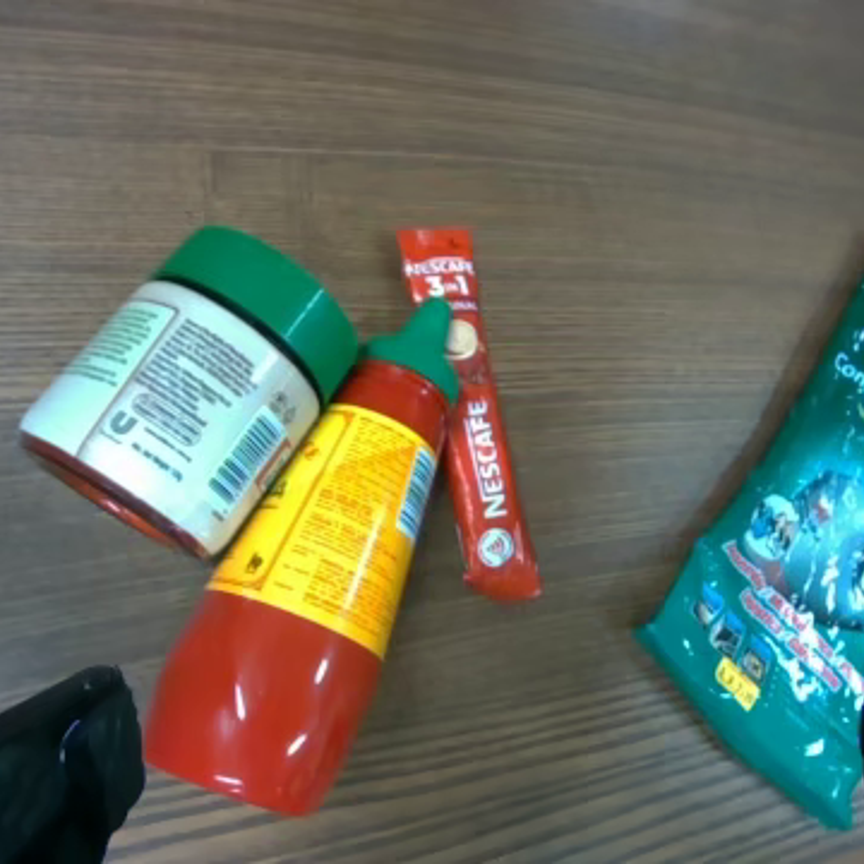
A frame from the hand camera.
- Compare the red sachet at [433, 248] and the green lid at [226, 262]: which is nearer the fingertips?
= green lid
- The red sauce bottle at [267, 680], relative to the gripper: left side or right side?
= left
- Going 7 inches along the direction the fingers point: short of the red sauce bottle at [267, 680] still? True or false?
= false
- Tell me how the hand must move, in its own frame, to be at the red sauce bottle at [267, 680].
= left 2.6 inches; down 3.2 inches; forward 3.5 inches
